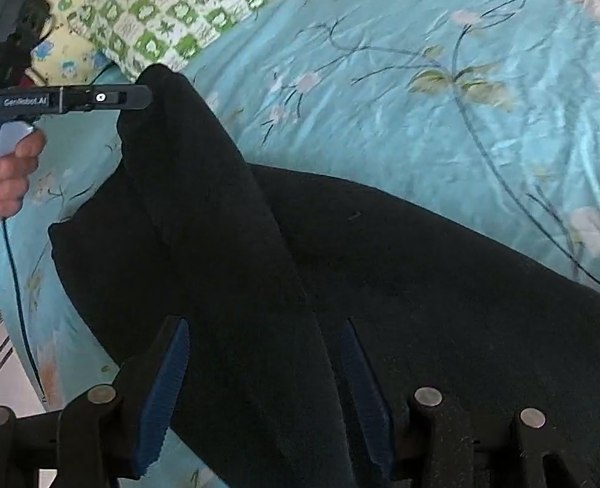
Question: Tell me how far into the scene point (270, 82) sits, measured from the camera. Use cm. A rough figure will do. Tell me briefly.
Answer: 34 cm from the camera.

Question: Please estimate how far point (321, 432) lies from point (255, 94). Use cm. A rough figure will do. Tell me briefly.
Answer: Straight line: 30 cm.

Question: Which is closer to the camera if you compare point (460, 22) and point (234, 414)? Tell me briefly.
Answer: Point (234, 414).

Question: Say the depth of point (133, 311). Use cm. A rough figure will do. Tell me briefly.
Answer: It's about 22 cm away.

